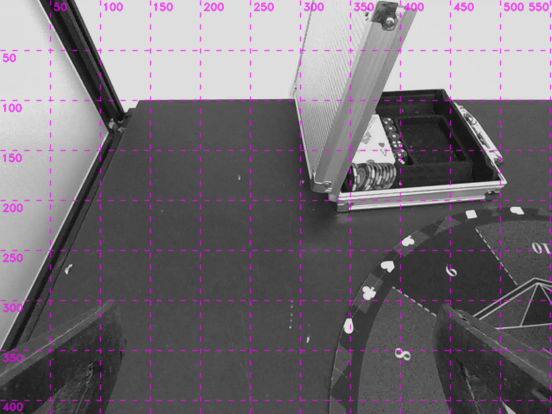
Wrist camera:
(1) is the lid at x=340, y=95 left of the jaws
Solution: no
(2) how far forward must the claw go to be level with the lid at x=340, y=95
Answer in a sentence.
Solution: Moving straight along its axis, the tool tip reaches the level of the lid at x=340, y=95 after 0.242 meters.
